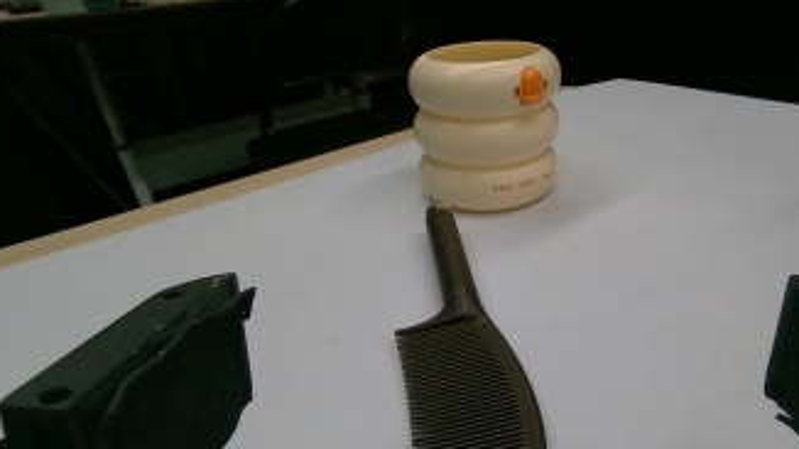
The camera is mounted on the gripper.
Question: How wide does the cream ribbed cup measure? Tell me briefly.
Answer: Probably around 9.6 cm.

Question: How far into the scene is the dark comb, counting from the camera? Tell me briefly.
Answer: The camera is 20.0 cm from the dark comb.

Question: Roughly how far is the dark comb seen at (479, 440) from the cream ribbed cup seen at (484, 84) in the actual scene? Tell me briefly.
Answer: Around 22.1 cm, point to point.

